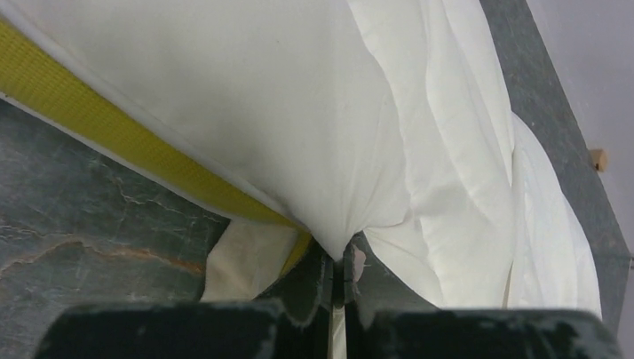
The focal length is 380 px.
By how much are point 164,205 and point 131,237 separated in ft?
0.08

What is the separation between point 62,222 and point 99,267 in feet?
0.10

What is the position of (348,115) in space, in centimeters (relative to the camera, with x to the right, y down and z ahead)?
(1.4, -2.8, 16.9)

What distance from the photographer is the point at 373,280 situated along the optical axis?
8.8 cm

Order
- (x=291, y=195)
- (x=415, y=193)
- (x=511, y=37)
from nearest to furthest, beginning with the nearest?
1. (x=291, y=195)
2. (x=415, y=193)
3. (x=511, y=37)

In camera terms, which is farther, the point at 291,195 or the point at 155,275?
the point at 155,275

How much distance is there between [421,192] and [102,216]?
0.17 meters

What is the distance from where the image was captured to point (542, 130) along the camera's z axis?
0.54 metres

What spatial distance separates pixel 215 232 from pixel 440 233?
141 mm

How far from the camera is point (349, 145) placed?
0.16m

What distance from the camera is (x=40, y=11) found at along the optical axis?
4.77 inches

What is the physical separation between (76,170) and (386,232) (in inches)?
6.48

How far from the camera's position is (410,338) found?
3.1 centimetres

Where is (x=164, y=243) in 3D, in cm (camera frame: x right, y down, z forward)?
(-9.0, 3.8, 23.4)

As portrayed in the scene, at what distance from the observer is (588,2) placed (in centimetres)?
50.5

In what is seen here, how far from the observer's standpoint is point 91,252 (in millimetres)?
212

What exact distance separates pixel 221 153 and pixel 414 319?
119mm

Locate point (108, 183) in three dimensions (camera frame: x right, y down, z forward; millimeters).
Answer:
(-113, 2, 218)

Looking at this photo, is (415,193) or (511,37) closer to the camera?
(415,193)

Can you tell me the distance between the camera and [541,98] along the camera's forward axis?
1.774 ft

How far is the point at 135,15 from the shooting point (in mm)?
131

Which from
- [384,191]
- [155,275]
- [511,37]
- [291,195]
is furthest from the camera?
[511,37]

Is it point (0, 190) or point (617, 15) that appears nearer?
point (0, 190)
